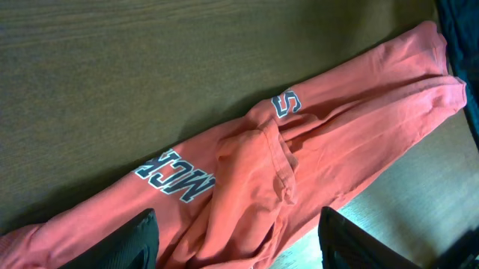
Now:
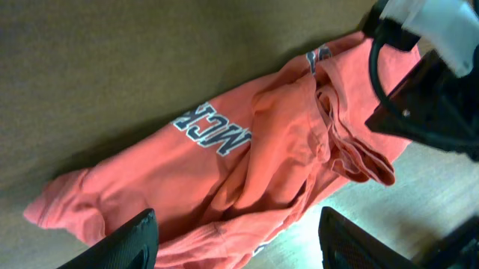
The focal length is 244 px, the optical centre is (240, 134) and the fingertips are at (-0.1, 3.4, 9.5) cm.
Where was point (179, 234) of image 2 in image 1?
out of view
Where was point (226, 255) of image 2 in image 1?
out of view
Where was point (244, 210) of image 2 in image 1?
[207, 260]
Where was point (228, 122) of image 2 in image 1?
[193, 168]
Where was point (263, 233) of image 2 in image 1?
out of view
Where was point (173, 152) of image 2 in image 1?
[134, 201]
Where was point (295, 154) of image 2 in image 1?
[259, 199]
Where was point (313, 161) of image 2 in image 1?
[279, 205]
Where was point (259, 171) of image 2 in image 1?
[221, 219]
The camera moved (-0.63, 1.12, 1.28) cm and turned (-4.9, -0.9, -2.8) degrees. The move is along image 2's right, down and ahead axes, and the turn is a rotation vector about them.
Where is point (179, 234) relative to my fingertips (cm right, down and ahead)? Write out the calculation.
Match in image 1: out of view, so can't triangulate
Estimated depth ≈ 24.2 cm
Right of the camera = (x − centre x) × depth ÷ focal length = (179 − 240) × 24.2 ÷ 244 = -6.0 cm
Down from the camera = (y − centre y) × depth ÷ focal length = (234 − 134) × 24.2 ÷ 244 = 9.9 cm
From the fingertips = (right, down, depth) − fingertips = (-6.0, 9.9, 24.2) − (-0.1, 3.4, 9.5) = (-5.9, 6.5, 14.7) cm
Between the fingers? no
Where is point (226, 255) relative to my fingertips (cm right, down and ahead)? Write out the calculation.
Match in image 1: out of view, so can't triangulate
Estimated depth ≈ 25.3 cm
Right of the camera ≈ -1.4 cm
Down from the camera ≈ 12.7 cm
From the fingertips = (right, down, depth) − fingertips = (-1.4, 12.7, 25.3) − (-0.1, 3.4, 9.5) = (-1.3, 9.3, 15.8) cm
Between the fingers? no
